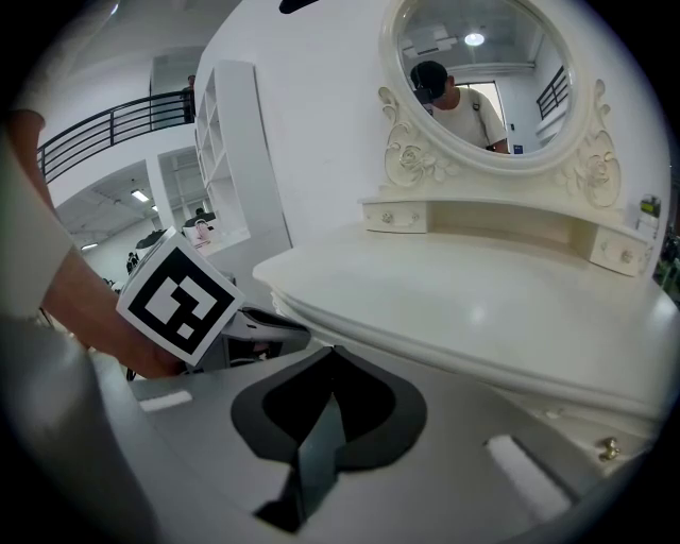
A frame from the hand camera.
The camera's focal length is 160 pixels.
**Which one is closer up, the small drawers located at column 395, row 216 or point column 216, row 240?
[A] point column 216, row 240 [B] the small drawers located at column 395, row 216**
B

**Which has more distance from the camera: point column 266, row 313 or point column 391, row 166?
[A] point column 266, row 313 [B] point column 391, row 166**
B

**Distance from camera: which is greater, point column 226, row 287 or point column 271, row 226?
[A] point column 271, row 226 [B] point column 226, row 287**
A

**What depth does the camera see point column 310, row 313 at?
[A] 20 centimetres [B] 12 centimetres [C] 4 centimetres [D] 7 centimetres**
A

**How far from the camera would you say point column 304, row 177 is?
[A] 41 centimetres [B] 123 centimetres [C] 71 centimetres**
C

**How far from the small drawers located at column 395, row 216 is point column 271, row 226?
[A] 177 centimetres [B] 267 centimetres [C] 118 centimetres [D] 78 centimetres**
D

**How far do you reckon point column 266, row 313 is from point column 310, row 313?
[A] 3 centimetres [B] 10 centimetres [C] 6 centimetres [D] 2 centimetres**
C

